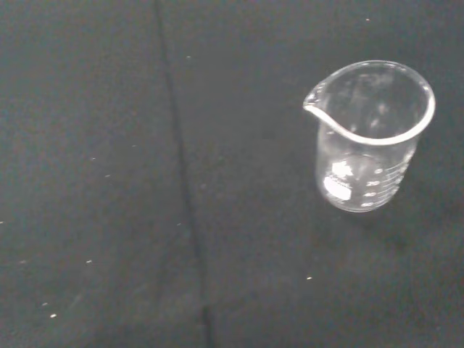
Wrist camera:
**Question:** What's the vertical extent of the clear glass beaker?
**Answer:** 7.7 cm

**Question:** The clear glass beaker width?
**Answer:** 6.0 cm

